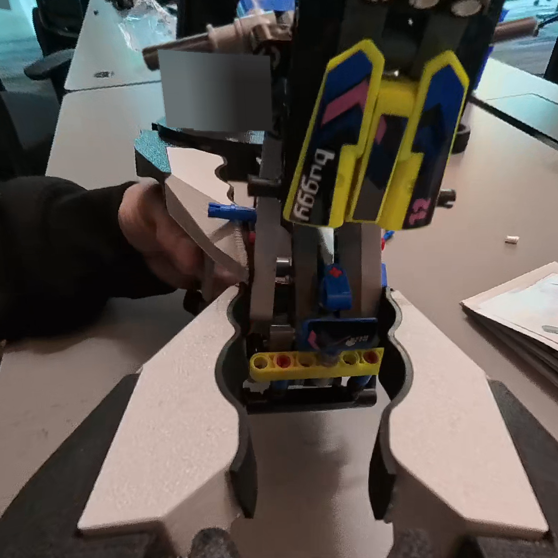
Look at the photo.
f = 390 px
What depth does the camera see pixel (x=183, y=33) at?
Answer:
about 22.1cm
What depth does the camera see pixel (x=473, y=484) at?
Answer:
about 6.1cm
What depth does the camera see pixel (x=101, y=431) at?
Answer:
about 7.7cm
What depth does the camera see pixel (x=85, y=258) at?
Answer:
about 27.5cm
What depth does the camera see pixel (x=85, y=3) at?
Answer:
about 283.5cm
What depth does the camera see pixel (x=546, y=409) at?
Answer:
about 21.1cm
